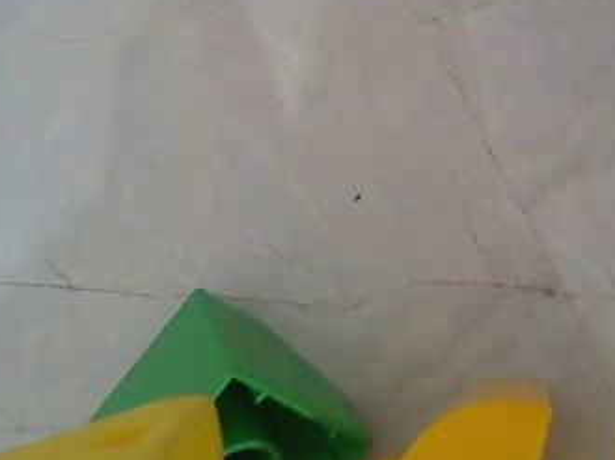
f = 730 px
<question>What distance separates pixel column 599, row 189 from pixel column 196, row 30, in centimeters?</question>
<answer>~8.9 centimeters</answer>
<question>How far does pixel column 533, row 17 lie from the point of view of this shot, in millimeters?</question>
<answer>That's 137 millimeters.</answer>
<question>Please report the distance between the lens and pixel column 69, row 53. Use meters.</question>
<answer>The camera is 0.165 meters from pixel column 69, row 53.</answer>
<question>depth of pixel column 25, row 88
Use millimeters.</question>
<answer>167 millimeters, roughly.</answer>
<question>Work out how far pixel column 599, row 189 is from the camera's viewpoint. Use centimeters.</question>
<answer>Maybe 13.1 centimeters.</answer>
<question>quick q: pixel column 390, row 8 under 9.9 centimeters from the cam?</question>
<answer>No</answer>
